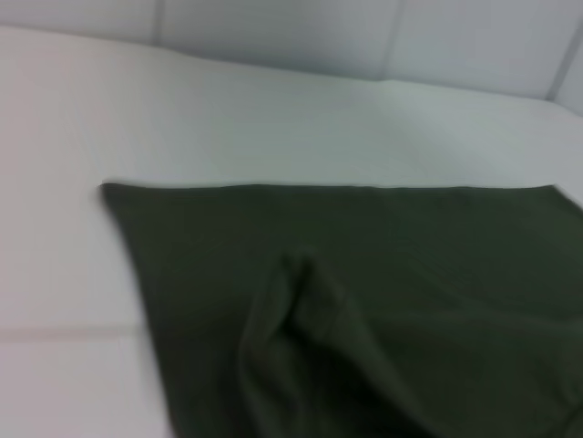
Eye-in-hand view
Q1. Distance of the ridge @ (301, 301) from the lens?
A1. approx. 37.0 centimetres

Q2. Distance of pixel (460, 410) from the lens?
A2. approx. 32.7 centimetres

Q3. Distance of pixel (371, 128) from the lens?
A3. approx. 71.3 centimetres

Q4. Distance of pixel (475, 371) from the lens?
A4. approx. 35.9 centimetres

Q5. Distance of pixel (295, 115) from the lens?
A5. approx. 69.2 centimetres

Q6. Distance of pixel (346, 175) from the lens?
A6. approx. 57.2 centimetres

